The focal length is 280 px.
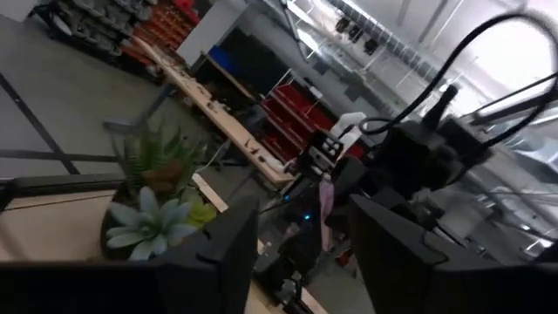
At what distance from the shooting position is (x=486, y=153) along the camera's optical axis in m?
0.282

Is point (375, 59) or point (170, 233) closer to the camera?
point (170, 233)

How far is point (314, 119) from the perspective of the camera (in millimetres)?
3790

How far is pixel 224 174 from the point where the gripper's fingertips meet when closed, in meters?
3.421

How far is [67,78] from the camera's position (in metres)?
2.667

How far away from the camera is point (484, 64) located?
2818 millimetres

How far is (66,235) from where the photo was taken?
24.2 centimetres

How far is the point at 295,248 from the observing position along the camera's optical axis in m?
0.571

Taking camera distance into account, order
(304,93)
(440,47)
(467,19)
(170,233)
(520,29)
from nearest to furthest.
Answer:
(170,233), (520,29), (467,19), (440,47), (304,93)

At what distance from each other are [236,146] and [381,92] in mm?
2612

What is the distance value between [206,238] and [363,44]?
437.6 centimetres

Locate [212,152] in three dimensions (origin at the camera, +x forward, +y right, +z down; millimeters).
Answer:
(3520, -855, -95)

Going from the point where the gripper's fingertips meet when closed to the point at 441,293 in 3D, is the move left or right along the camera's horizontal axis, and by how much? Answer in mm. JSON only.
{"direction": "right", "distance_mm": 21}

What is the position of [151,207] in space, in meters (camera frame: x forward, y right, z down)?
(0.204, -0.094, 0.034)

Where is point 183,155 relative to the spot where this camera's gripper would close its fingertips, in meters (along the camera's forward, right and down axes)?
(0.143, -0.097, -0.023)

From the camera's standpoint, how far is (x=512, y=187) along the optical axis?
341.4 centimetres

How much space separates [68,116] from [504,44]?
12.328ft

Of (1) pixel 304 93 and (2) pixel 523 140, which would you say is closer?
(2) pixel 523 140

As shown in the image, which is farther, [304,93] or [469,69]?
[304,93]

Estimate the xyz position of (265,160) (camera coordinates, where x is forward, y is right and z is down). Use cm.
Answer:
(222.9, -12.2, 0.9)

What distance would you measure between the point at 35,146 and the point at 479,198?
4634 mm

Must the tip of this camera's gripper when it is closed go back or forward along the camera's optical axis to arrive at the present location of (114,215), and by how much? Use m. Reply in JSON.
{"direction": "forward", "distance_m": 0.081}

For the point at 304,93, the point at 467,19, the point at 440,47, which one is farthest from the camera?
the point at 304,93

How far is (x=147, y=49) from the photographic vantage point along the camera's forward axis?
2415 millimetres

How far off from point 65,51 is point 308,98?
288.4cm

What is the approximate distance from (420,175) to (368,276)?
21.3cm

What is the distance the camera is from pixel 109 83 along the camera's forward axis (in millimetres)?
3265
